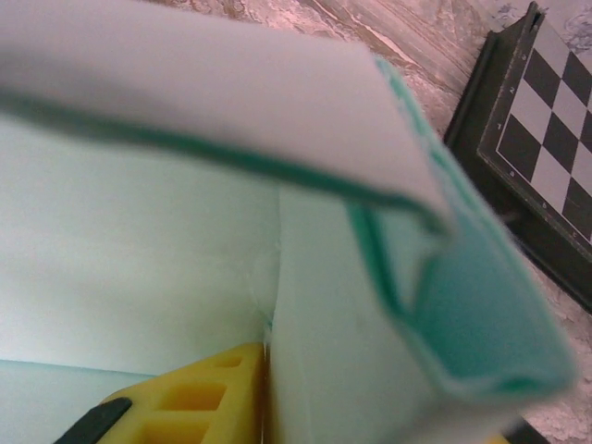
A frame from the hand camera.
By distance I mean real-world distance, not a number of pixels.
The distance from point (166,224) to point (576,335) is 0.384 m.
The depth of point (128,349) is 0.110 m.
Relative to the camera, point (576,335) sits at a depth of 0.328 m.
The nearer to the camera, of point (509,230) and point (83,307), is point (83,307).
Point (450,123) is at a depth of 0.299 m.
